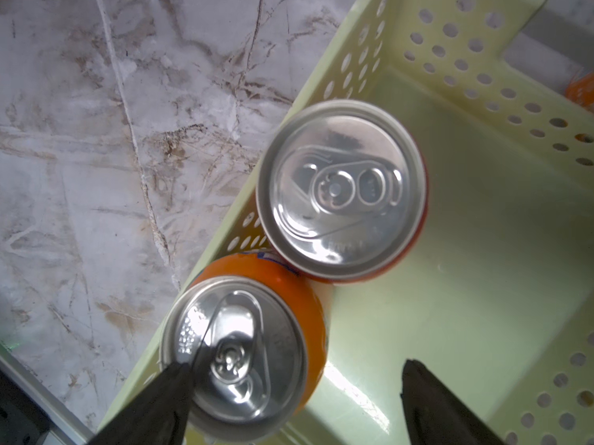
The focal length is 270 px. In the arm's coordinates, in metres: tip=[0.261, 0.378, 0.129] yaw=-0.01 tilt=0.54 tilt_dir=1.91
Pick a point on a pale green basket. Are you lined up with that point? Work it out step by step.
Pale green basket: at (552, 221)
Spot straight below the gripper: (298, 375)
Error right in the picture ≈ 0.147 m
Error up in the picture ≈ 0.056 m
Picture right, in the arm's axes = (cos(yaw), sin(yaw)) = (cos(-0.01), sin(-0.01)) = (1.000, -0.010)
Picture up, in the arm's axes = (-sin(yaw), cos(yaw)) = (0.010, 1.000)
Move = error right × picture right + error up × picture up = 0.147 × (1.000, -0.010) + 0.056 × (0.010, 1.000) = (0.148, 0.055) m
New position = tip + move = (0.261, 0.378) + (0.148, 0.055) = (0.409, 0.433) m
Length of the move = √(0.148² + 0.055²) = 0.158 m
Lined up (within 0.02 m)? 0.158 ≥ 0.02, so no
